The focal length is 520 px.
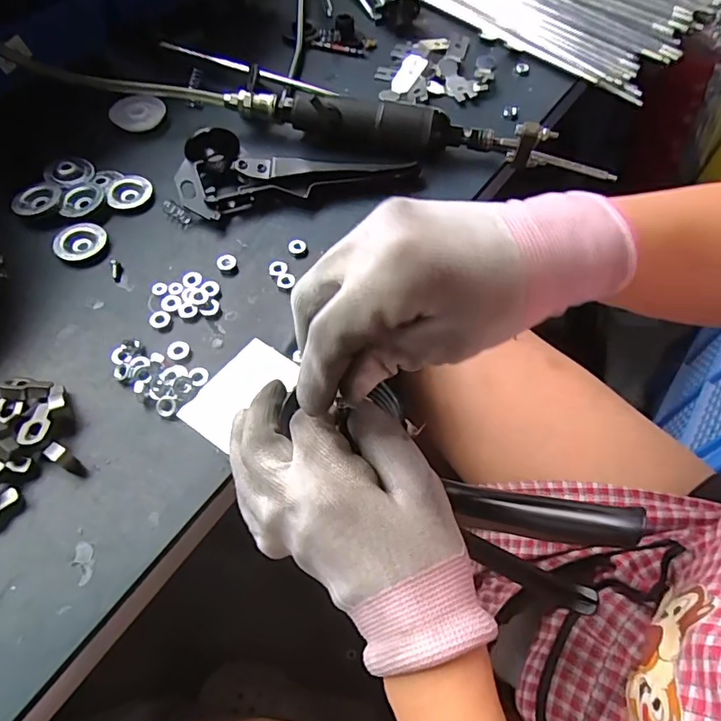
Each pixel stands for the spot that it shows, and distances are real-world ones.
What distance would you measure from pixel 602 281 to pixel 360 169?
265 mm

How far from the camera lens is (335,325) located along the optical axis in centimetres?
19.5

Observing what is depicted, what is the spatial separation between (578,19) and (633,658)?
1.987 ft

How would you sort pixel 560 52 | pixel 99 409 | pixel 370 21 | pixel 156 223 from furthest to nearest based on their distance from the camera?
pixel 370 21
pixel 560 52
pixel 156 223
pixel 99 409

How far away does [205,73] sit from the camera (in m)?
0.53

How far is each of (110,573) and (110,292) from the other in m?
0.20

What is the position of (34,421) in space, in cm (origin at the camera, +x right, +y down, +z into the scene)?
(-19.5, 3.7, 30.9)

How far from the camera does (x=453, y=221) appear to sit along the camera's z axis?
199mm

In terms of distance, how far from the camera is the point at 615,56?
0.54 metres

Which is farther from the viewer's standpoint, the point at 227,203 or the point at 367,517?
the point at 227,203

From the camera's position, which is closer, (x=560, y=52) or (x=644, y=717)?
(x=644, y=717)

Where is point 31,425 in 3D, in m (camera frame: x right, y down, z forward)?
(-0.196, 0.039, 0.308)

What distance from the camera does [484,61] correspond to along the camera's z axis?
552 mm

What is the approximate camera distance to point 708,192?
288 mm

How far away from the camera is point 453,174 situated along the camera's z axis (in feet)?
1.53

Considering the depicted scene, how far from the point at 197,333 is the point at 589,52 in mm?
497

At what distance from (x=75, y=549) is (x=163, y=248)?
226 mm

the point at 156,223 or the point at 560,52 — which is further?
the point at 560,52

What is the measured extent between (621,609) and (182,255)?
0.40 meters

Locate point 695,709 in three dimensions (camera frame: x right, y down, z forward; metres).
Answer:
(0.131, 0.136, 0.202)

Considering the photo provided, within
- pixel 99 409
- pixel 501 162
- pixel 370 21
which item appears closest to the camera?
pixel 99 409

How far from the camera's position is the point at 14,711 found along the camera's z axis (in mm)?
244

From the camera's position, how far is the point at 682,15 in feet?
1.75
